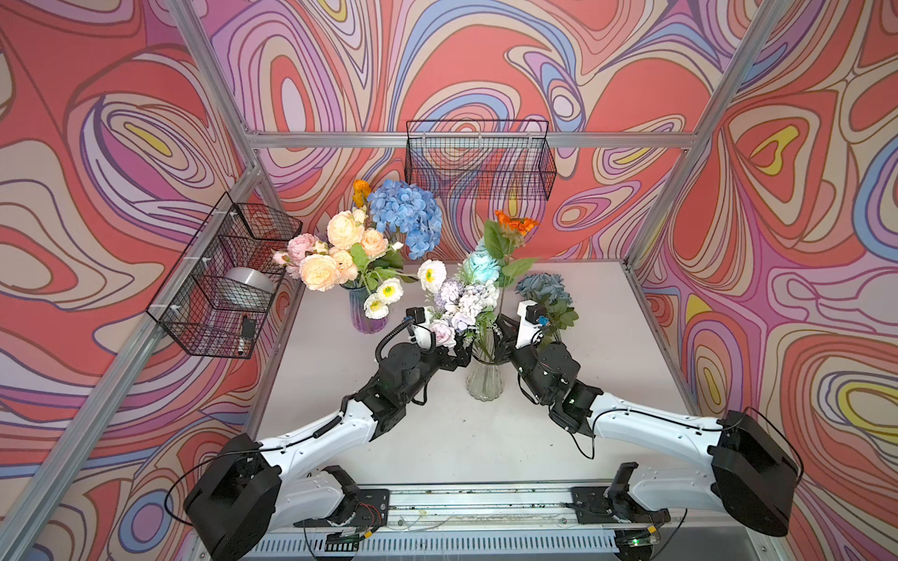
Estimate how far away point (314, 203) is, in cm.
109.5
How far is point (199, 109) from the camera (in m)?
0.780
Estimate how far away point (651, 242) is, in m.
1.181
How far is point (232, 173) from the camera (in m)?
0.886
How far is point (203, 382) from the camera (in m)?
0.772
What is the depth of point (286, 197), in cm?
106.7
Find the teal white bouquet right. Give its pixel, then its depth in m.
(549, 291), 1.014 m
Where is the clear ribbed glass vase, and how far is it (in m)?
(485, 381), 0.866 m
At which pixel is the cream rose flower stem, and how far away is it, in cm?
(345, 230), 69.5 cm
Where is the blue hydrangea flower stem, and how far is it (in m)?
(409, 210), 0.718 m
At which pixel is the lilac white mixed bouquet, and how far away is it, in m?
(463, 305), 0.639 m
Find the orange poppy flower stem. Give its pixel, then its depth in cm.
(361, 188), 81.2 cm
